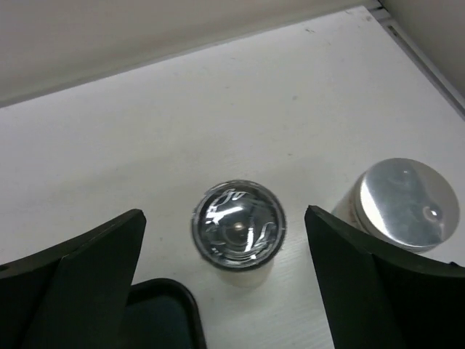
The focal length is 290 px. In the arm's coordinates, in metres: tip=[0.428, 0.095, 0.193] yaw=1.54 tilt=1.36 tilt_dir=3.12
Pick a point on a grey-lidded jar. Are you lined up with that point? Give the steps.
Grey-lidded jar: at (239, 224)
Going straight down, the gripper lands at: (231, 236)
Offset right in the image ≈ 0.005 m
Offset up in the image ≈ 0.008 m
Image right, in the arm's axes = (cos(yaw), sin(yaw)) = (cos(1.54), sin(1.54)) = (0.031, 1.000)
Image up, in the arm's axes = (-sin(yaw), cos(yaw)) = (-1.000, 0.031)
Move = offset right · image right + offset up · image up = 0.005 · (0.031, 1.000) + 0.008 · (-1.000, 0.031) = (-0.008, 0.005) m
New position = tip + move = (0.428, 0.095) + (-0.008, 0.005) = (0.420, 0.100) m
Length of the move = √((-0.008)² + 0.005²) = 0.009 m
Lined up (within 0.02 m)? 0.009 < 0.02, so yes
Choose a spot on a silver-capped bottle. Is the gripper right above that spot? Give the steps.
Silver-capped bottle: at (399, 203)
Going straight down, the gripper lands at: (231, 236)
Offset right in the image ≈ 0.102 m
Offset up in the image ≈ 0.011 m
Image right, in the arm's axes = (cos(yaw), sin(yaw)) = (cos(1.54), sin(1.54)) = (0.031, 1.000)
Image up, in the arm's axes = (-sin(yaw), cos(yaw)) = (-1.000, 0.031)
Move = offset right · image right + offset up · image up = 0.102 · (0.031, 1.000) + 0.011 · (-1.000, 0.031) = (-0.008, 0.102) m
New position = tip + move = (0.428, 0.095) + (-0.008, 0.102) = (0.420, 0.197) m
Length of the move = √((-0.008)² + 0.102²) = 0.102 m
Lined up (within 0.02 m)? 0.102 ≥ 0.02, so no
